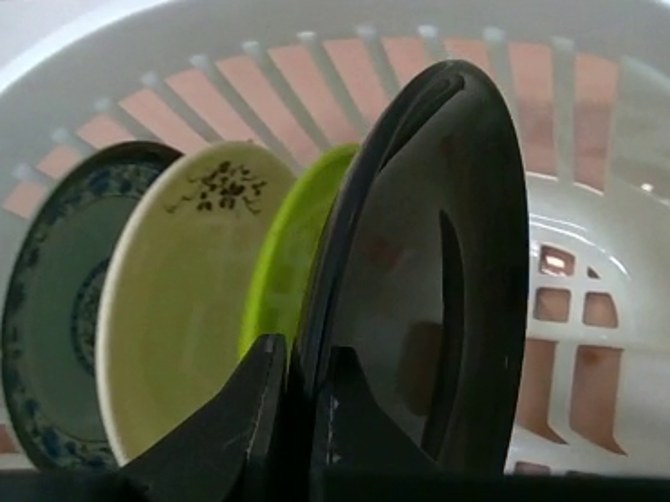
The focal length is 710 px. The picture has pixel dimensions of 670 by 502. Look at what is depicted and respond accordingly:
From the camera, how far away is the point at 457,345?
7.93 inches

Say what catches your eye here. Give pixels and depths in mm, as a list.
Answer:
- glossy black plate (419,271): 180 mm
- lime green plate (295,250): 216 mm
- cream plate (190,298): 271 mm
- teal patterned plate (46,311): 268 mm

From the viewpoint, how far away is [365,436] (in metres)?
0.09

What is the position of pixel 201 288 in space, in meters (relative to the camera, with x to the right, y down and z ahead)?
(-0.052, 0.015, 0.278)

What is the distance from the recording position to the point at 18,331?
252 millimetres

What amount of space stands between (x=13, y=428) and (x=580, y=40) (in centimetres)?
22.3

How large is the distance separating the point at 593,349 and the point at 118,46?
8.33 inches

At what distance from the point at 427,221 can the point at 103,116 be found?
0.16 meters

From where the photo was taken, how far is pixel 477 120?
18.6 cm

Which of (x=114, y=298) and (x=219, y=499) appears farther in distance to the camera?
(x=114, y=298)

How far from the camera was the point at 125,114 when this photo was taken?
11.23 inches

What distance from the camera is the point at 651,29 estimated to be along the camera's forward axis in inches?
7.54

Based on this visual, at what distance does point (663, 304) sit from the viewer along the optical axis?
294mm

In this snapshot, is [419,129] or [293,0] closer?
[419,129]

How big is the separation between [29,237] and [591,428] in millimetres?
218

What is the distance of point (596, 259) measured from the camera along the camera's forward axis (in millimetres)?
320

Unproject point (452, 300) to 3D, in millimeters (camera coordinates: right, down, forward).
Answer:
(33, 14, 197)

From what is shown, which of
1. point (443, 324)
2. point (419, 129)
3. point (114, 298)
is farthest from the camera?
point (114, 298)
